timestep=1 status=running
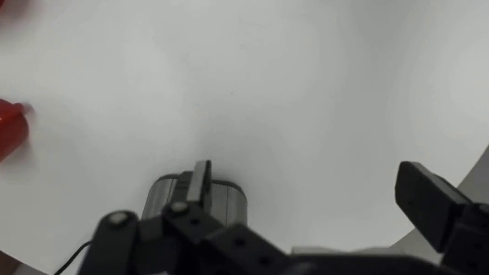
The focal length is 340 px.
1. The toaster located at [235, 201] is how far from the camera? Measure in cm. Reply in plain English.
The toaster located at [235, 201] is at a depth of 46.8 cm.
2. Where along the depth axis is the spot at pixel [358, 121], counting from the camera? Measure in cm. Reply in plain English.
The estimated depth of the spot at pixel [358, 121] from the camera is 46.5 cm.
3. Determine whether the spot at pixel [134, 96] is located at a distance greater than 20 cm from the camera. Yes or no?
yes
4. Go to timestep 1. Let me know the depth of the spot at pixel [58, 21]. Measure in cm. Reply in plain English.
The estimated depth of the spot at pixel [58, 21] from the camera is 41.1 cm.
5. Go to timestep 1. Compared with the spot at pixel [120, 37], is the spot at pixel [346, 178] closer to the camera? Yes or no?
no
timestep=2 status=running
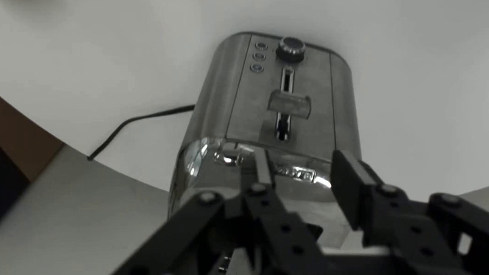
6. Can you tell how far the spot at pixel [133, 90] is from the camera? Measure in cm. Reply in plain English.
Measured from the camera, the spot at pixel [133, 90] is 42.5 cm away.
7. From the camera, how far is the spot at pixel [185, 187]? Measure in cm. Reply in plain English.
The estimated depth of the spot at pixel [185, 187] from the camera is 24.8 cm.
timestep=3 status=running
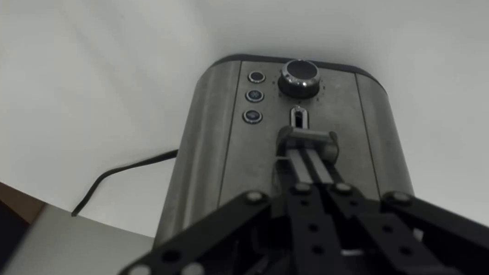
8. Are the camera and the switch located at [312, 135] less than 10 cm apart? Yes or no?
no
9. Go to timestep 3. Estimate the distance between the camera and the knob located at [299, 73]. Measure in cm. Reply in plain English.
The knob located at [299, 73] appears at a camera distance of 20.7 cm.
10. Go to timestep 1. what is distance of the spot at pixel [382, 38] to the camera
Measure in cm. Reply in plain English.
Along the camera's viewing axis, the spot at pixel [382, 38] is 41.5 cm out.
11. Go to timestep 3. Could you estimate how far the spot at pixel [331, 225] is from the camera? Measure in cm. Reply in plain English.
The spot at pixel [331, 225] has a depth from the camera of 10.0 cm.
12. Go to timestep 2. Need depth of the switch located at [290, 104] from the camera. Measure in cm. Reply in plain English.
The switch located at [290, 104] has a depth from the camera of 23.8 cm.
